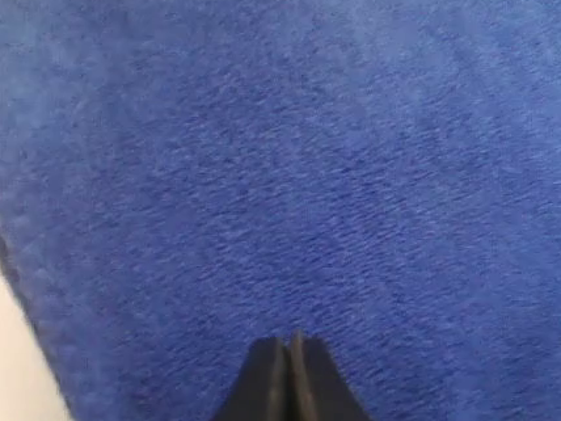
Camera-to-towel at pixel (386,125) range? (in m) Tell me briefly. Somewhere near 0.15 metres.
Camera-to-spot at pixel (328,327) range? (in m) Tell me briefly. Somewhere near 0.13 metres.
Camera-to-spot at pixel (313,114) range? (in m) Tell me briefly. Somewhere near 0.15 metres.
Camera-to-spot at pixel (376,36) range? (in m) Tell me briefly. Somewhere near 0.16 metres.
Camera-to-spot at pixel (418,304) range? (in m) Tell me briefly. Somewhere near 0.14 metres.
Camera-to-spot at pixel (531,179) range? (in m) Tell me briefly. Somewhere near 0.16 metres.
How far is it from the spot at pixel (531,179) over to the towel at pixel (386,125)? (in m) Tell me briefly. About 0.04 metres, straight-line.
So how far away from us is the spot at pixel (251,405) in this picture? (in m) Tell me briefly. Approximately 0.09 metres.
